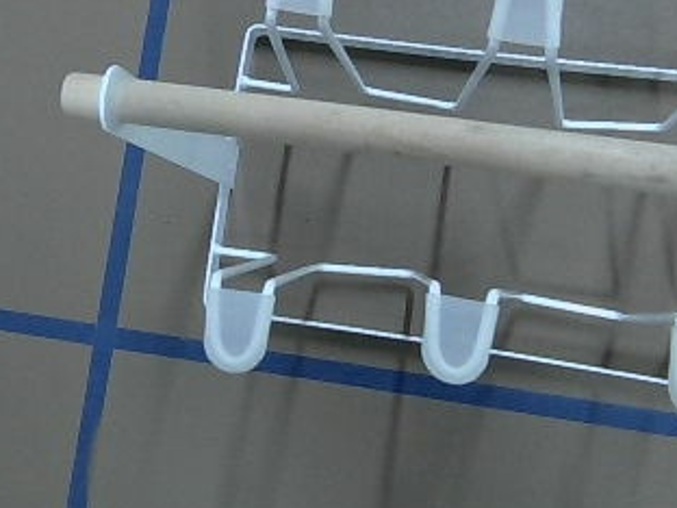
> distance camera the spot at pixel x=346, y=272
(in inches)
17.5 in
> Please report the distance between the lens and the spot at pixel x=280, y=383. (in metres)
0.453 m
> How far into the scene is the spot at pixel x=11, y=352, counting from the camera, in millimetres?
470 mm
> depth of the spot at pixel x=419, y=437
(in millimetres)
444 mm
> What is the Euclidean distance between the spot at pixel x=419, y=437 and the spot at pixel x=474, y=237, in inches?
3.5 in
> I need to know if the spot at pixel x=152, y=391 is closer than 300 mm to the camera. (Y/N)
N
